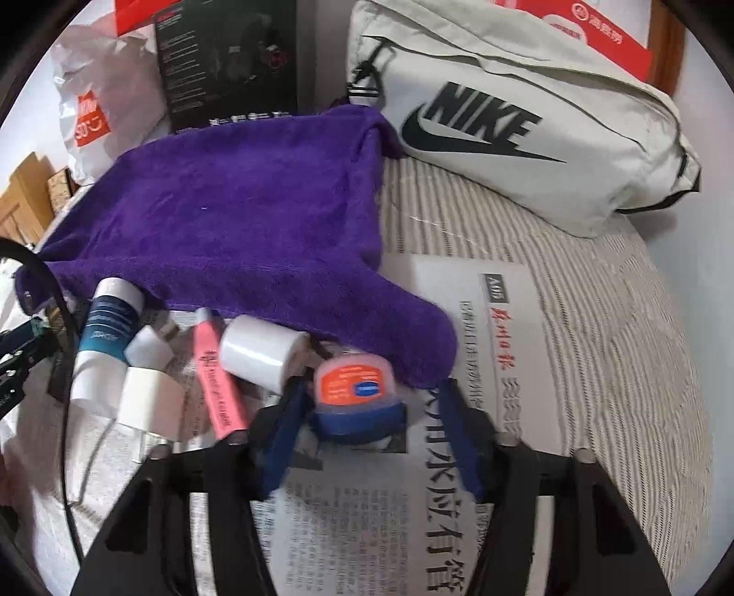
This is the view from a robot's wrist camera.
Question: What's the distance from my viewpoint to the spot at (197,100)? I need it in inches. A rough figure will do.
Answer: 10

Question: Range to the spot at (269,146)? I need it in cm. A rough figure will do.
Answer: 23

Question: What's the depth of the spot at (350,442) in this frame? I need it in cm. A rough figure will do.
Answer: 10

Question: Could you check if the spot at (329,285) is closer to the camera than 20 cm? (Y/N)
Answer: Y

